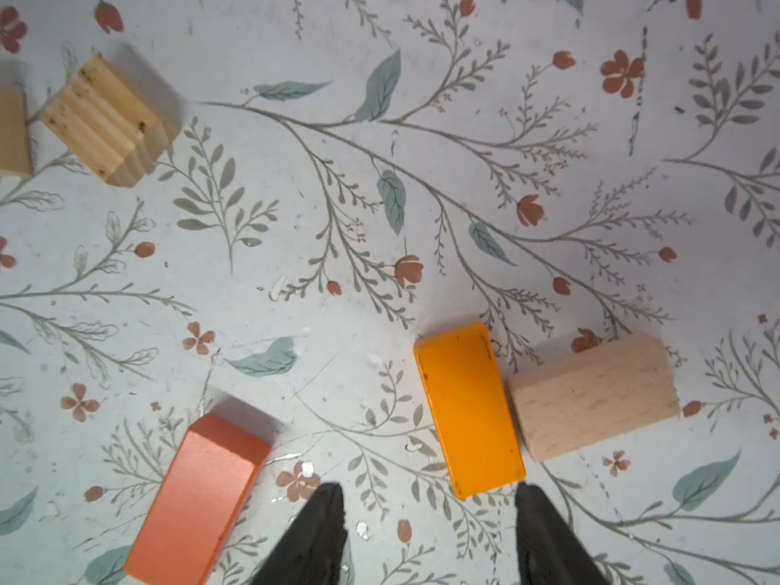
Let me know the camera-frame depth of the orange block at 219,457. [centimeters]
Roughly 14.7 centimeters from the viewpoint.
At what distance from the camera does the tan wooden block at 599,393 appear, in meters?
Looks like 0.149 meters.
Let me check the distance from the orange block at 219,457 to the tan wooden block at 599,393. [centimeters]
About 14.4 centimeters apart.
